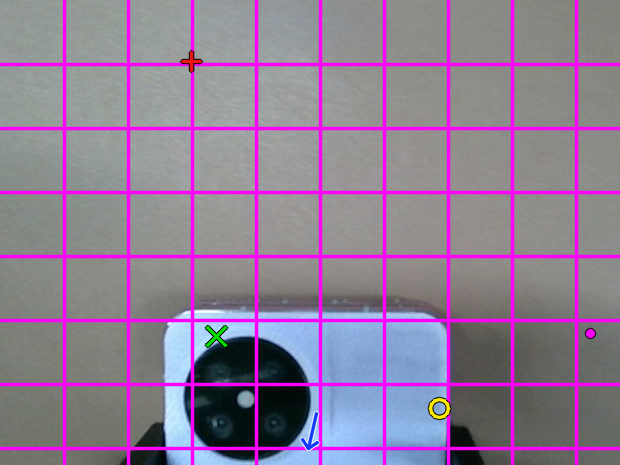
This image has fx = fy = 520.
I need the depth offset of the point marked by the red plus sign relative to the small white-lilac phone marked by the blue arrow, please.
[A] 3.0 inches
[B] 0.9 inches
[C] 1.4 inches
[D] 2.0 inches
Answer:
[B] 0.9 inches
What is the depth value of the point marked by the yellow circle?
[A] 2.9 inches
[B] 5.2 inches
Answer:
[B] 5.2 inches
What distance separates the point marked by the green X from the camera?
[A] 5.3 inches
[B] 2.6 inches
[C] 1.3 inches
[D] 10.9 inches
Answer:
[A] 5.3 inches
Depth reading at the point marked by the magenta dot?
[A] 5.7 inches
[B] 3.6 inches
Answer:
[A] 5.7 inches
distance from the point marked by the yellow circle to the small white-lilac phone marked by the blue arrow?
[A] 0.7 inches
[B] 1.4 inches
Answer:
[B] 1.4 inches
